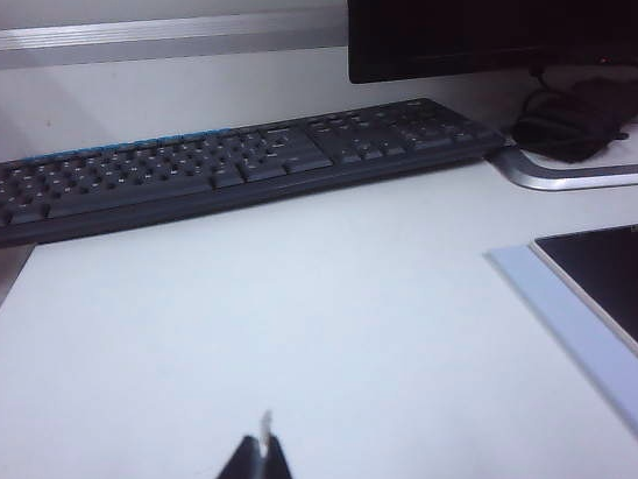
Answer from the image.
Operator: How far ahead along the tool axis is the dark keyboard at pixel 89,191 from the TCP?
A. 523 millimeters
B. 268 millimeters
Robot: B.
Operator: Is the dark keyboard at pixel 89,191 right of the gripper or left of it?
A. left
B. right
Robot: A.
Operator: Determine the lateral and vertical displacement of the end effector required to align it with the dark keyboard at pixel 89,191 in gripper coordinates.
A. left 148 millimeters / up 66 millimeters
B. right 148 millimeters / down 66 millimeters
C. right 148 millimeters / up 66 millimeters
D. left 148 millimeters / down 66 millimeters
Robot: D.
